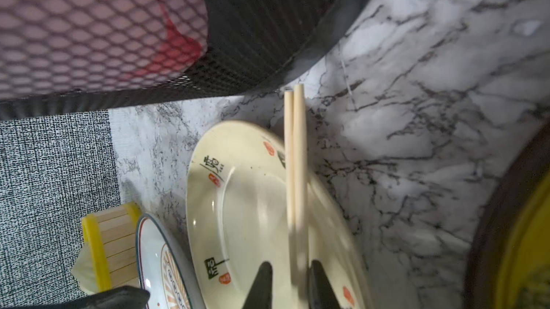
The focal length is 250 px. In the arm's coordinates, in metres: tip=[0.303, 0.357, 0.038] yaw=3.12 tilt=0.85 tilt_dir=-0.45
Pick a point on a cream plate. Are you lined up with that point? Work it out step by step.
Cream plate: pixel (237, 194)
Spot straight below the gripper: (324, 255)
Offset right in the picture ≈ -0.072 m
Offset up in the picture ≈ 0.005 m
Picture right, in the arm's axes = (cos(yaw), sin(yaw)) = (cos(3.12), sin(3.12)) = (-1.000, 0.022)
Picture up, in the arm's axes = (-sin(yaw), cos(yaw)) = (-0.022, -1.000)
Move = offset right * picture right + offset up * picture up = -0.072 * (-1.000, 0.022) + 0.005 * (-0.022, -1.000) = (0.072, -0.007) m
New position = tip + move = (0.303, 0.357) + (0.072, -0.007) = (0.375, 0.350) m
Distance to move = sqrt(0.072^2 + (-0.007)^2) = 0.072 m
Lined up (within 0.02 m)? 0.072 >= 0.02, so no
